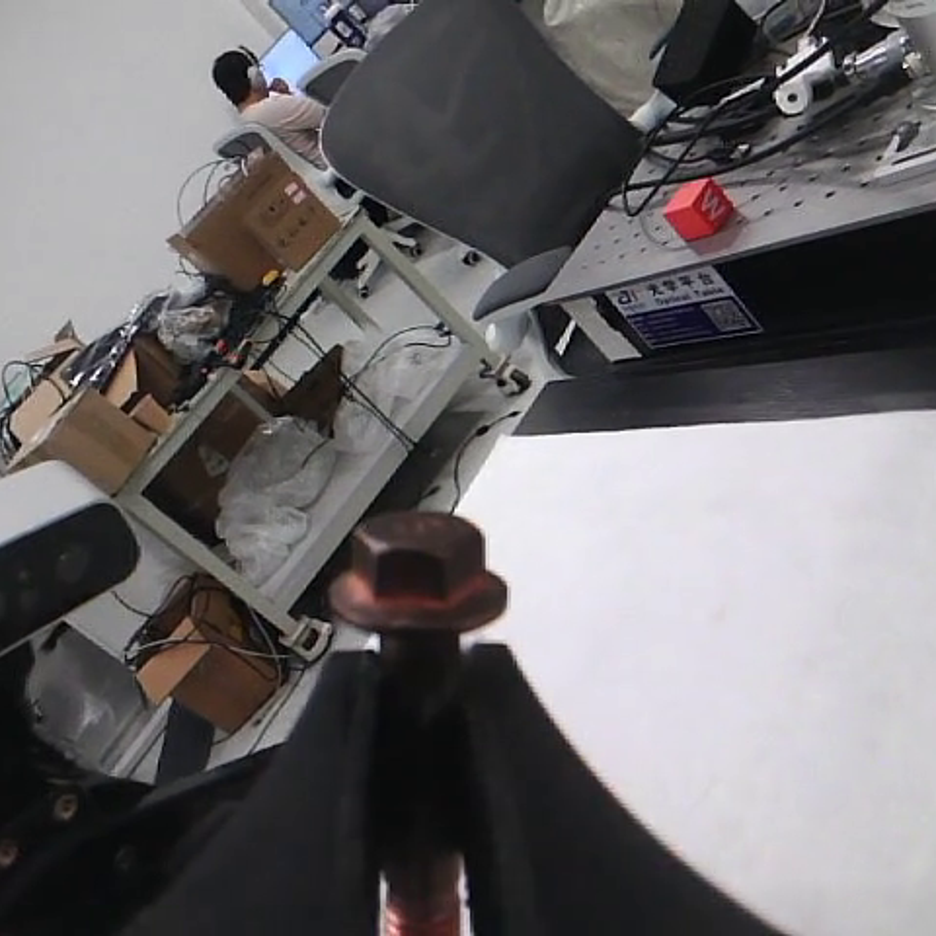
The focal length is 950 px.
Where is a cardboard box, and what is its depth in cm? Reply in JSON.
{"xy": [221, 683], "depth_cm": 221.0}
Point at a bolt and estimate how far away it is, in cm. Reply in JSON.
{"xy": [416, 585], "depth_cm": 9.5}
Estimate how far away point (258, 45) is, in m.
3.610
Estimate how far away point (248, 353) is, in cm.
232.6
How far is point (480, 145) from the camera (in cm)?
148.4
